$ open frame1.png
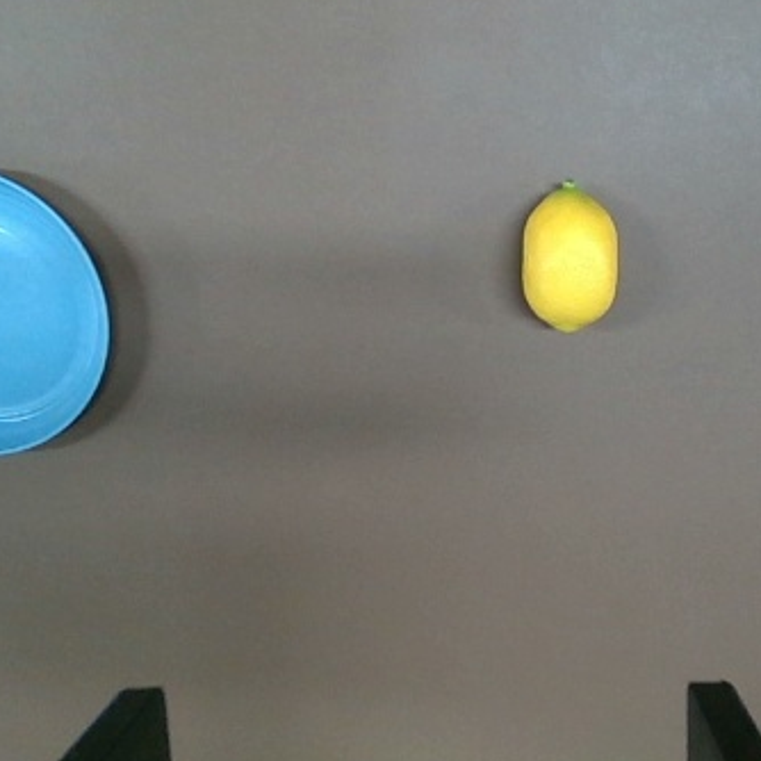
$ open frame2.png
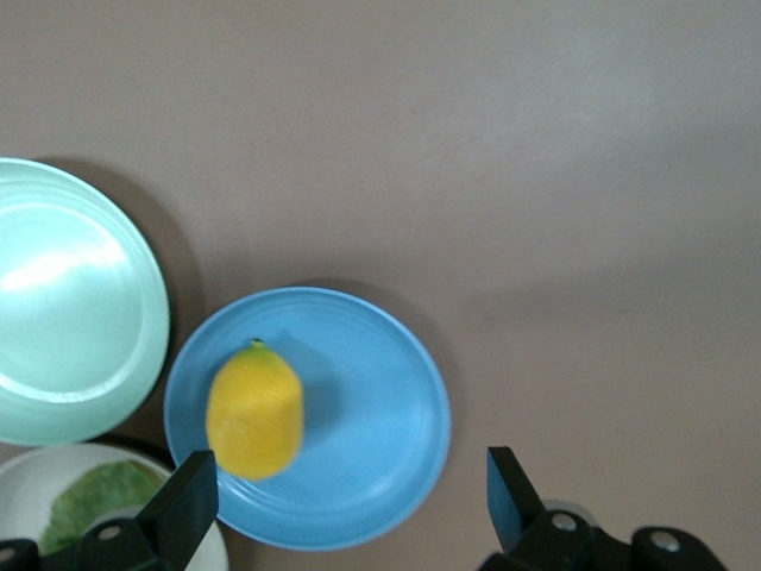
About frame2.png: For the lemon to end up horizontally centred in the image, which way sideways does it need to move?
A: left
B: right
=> B
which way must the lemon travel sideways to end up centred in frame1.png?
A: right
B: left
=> B
